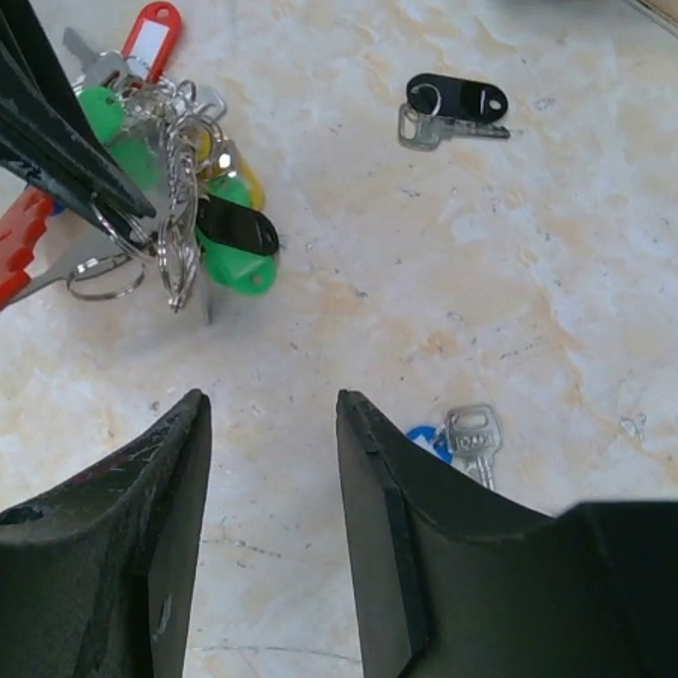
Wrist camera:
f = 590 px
Query: If the key near [470, 428] were turned to face toward the red tag near [157, 29], which way would it face in the image, left or right?
(A) right
(B) left
Result: B
Query: Suppose the image is mirrored top-to-bottom; is the red tag near [157, 29] then positioned higher in it than the key near [470, 428]?
(A) no
(B) yes
Result: A
Query: If you tore the picture into two strips with a vertical tear separating the red tag near [157, 29] from the key near [470, 428], which strip would the key near [470, 428] be on, the right or left strip?
(A) left
(B) right
Result: B
